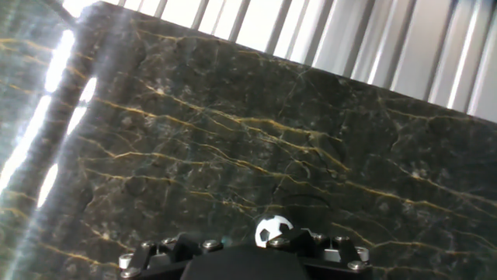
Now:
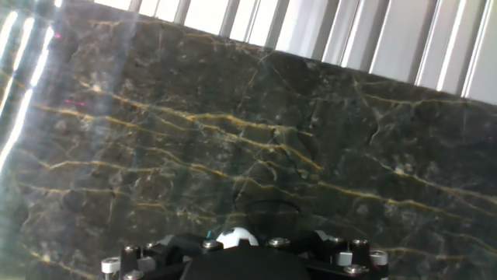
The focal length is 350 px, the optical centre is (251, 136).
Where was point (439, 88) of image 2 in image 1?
[449, 106]
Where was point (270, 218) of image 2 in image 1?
[303, 210]
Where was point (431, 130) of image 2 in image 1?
[443, 141]
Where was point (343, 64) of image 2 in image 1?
[369, 82]
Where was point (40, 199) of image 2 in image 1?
[104, 184]
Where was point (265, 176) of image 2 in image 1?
[300, 173]
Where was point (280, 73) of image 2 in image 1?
[316, 87]
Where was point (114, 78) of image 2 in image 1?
[175, 84]
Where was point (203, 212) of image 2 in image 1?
[245, 202]
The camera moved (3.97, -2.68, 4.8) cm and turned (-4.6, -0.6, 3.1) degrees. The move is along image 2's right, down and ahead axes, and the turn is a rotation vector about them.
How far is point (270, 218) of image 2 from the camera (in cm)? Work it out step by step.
Same point in image 1: (303, 210)
Lens distortion: small
Corrected for the turn = (303, 210) rotated by (4.6, 0.6, -3.1) degrees = (309, 178)
Shift in y = 178 − 218 = -40 px
Pixels from centre = 178 − 136 = 42 px
Depth = (focal length × move down − pixels from centre × move ahead) / shift = (350 × (-2.68) − 42 × 4.8) / (-40) = (-938 − 201.6) / (-40) = -1139.6 / (-40) = 28.5 cm
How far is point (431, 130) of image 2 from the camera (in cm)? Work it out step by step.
Same point in image 1: (443, 141)
Lens distortion: small
Corrected for the turn = (443, 141) rotated by (4.6, 0.6, -3.1) degrees = (448, 102)
Shift in y = 102 − 130 = -28 px
Pixels from centre = 102 − 136 = -34 px
Depth = (focal length × move down − pixels from centre × move ahead) / shift = (350 × (-2.68) − (-34) × 4.8) / (-28) = (-938 − (-163.2)) / (-28) = -774.8 / (-28) = 27.7 cm
